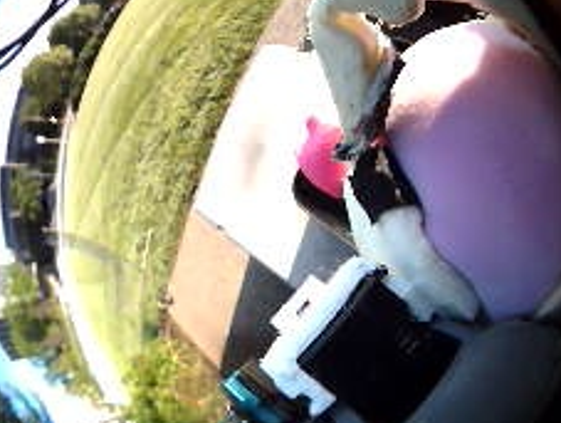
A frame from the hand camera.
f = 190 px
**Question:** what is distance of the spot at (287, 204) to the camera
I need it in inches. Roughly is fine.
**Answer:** 18 in

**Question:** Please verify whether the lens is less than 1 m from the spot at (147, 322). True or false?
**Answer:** False

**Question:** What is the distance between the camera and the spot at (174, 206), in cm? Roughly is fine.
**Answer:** 144 cm

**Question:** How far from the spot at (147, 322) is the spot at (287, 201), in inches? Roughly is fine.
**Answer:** 108 in

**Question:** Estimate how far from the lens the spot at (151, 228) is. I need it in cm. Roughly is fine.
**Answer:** 162 cm

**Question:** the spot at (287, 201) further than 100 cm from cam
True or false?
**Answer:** False

